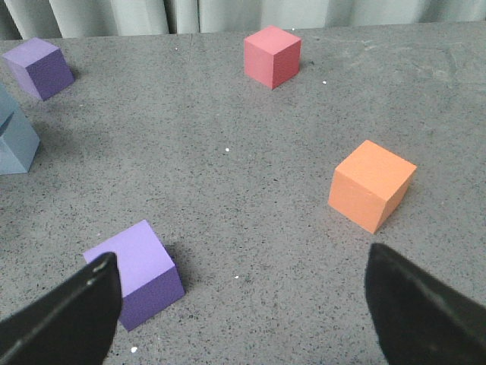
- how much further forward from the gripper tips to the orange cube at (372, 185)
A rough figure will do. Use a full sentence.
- Ignoring sideways offset, the orange cube at (372, 185) is ahead of the fingertips along the gripper's axis by 244 millimeters.
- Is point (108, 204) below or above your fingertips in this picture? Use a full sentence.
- In the picture, point (108, 204) is above the fingertips.
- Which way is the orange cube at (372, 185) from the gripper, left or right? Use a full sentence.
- From the hand's current position, the orange cube at (372, 185) is to the right.
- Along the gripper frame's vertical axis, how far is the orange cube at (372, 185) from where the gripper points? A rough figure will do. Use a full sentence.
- The gripper's vertical error to the orange cube at (372, 185), expressed in its own frame, is 69 millimeters down.
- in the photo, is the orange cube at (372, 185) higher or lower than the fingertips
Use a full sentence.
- In the photo, the orange cube at (372, 185) appears higher than the fingertips.
